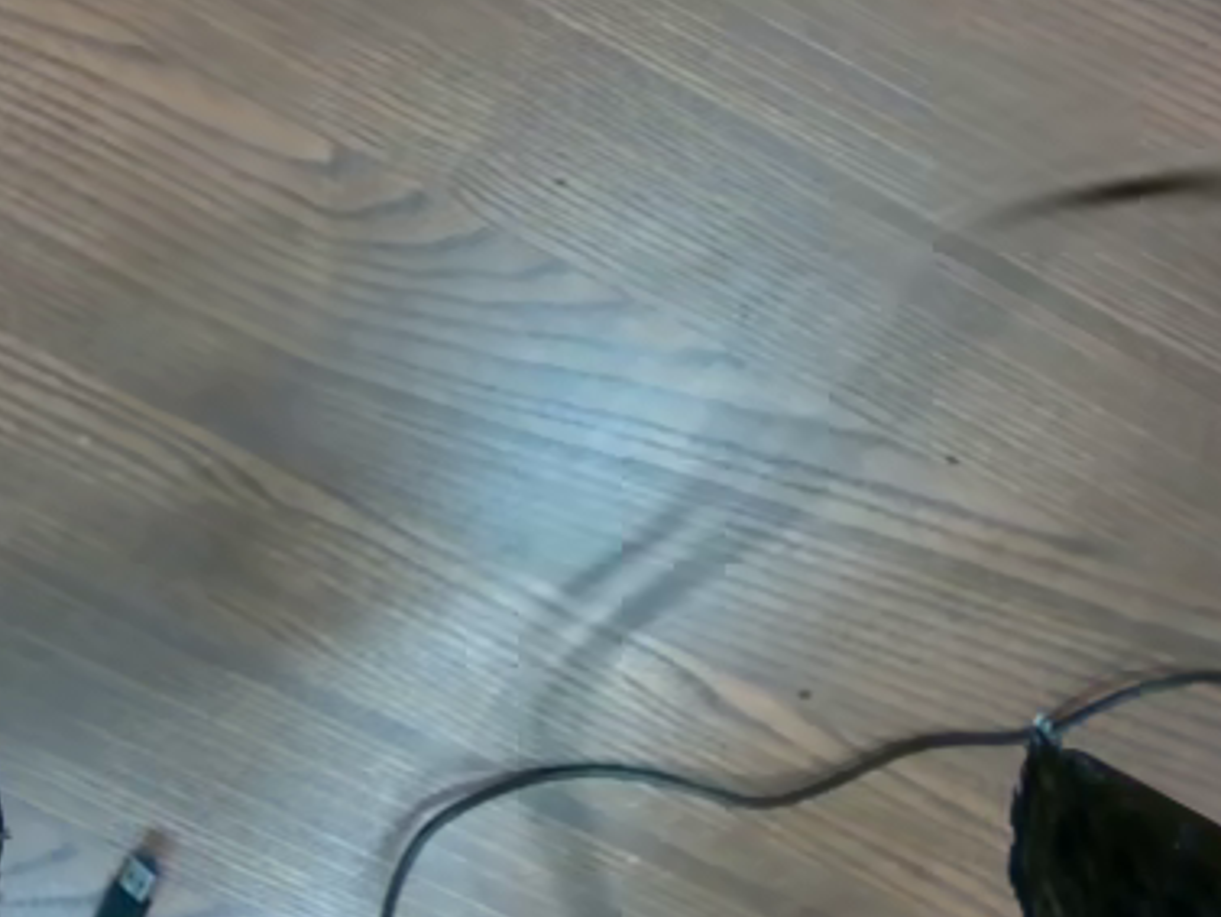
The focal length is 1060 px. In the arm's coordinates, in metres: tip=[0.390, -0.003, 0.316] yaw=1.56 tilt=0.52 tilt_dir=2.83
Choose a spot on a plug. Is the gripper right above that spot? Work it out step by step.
Plug: at (131, 882)
Spot straight below the gripper: (379, 537)
Offset right in the image ≈ -0.092 m
Offset up in the image ≈ -0.132 m
Image right, in the arm's axes = (cos(yaw), sin(yaw)) = (cos(1.56), sin(1.56)) = (0.011, 1.000)
Image up, in the arm's axes = (-sin(yaw), cos(yaw)) = (-1.000, 0.011)
Move = offset right · image right + offset up · image up = -0.092 · (0.011, 1.000) + (-0.132) · (-1.000, 0.011) = (0.131, -0.093) m
Goal = tip + move = (0.390, -0.003) + (0.131, -0.093) = (0.521, -0.096) m
Length of the move = √(0.131² + (-0.093)²) = 0.161 m
Lined up (within 0.02 m)? 0.161 ≥ 0.02, so no
